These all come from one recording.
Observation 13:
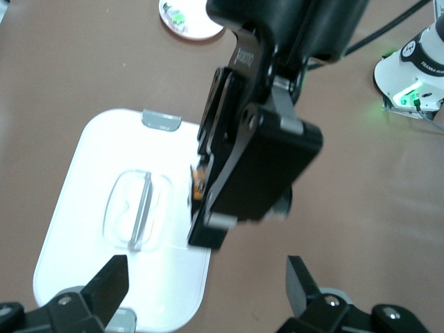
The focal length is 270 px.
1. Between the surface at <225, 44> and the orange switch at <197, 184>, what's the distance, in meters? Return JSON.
{"value_m": 0.621}
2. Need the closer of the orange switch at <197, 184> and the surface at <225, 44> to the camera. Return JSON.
{"value": "orange switch at <197, 184>"}
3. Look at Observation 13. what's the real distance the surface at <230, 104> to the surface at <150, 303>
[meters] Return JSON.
{"value_m": 0.322}
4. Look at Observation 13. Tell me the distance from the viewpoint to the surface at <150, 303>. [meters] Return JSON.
{"value_m": 0.377}
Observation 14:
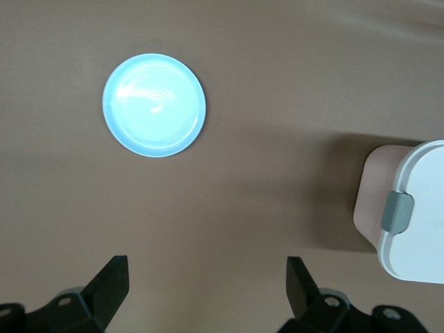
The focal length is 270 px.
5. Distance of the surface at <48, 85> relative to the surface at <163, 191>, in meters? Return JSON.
{"value_m": 0.287}
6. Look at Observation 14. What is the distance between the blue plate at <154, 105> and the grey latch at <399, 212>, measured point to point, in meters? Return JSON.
{"value_m": 0.451}
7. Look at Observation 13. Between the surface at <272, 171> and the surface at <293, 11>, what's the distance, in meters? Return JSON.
{"value_m": 0.083}
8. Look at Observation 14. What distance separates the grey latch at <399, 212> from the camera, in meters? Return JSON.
{"value_m": 0.410}
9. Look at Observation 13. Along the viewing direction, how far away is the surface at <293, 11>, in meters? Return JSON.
{"value_m": 0.138}
